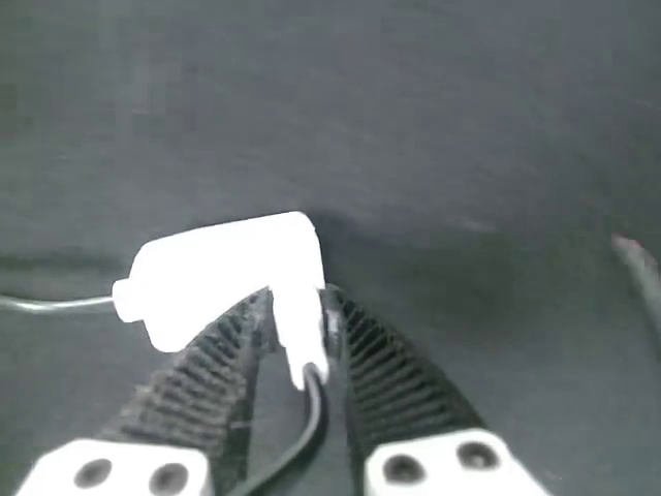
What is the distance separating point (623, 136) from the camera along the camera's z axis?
0.135 m

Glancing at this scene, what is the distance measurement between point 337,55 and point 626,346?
14.0 centimetres

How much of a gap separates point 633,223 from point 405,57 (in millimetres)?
88

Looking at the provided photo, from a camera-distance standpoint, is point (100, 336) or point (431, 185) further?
point (100, 336)

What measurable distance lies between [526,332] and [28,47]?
18.0 centimetres

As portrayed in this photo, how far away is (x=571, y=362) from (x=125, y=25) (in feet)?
0.592

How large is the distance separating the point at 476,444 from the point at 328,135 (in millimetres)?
92

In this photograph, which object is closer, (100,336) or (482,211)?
(482,211)

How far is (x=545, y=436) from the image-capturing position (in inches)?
7.30

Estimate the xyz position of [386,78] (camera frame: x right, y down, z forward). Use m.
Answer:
(0.017, -0.046, 0.132)

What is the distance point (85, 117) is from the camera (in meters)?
0.139

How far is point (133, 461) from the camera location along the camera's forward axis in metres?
0.075

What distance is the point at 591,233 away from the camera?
149 mm

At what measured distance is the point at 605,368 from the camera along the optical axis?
0.559 ft

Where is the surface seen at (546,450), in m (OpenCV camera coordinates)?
(0.089, 0.083, 0.188)

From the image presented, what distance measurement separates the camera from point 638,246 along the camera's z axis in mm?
150

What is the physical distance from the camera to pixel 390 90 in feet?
0.437

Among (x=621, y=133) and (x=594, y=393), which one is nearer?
(x=621, y=133)

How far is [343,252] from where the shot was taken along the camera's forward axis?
15.5cm

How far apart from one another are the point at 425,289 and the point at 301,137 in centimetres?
6.6

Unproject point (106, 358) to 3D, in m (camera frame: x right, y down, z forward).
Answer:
(-0.081, 0.043, 0.174)
